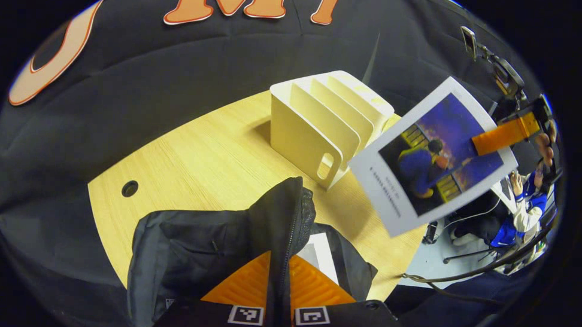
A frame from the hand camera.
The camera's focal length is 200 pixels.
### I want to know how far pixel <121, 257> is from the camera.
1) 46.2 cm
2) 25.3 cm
2

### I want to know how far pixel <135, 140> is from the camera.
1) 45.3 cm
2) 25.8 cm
1

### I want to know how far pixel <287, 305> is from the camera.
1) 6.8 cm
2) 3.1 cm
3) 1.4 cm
1

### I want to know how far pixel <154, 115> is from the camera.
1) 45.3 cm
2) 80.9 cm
1

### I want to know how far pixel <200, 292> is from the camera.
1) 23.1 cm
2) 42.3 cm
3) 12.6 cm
1

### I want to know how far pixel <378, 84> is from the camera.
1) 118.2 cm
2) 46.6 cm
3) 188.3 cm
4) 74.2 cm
1

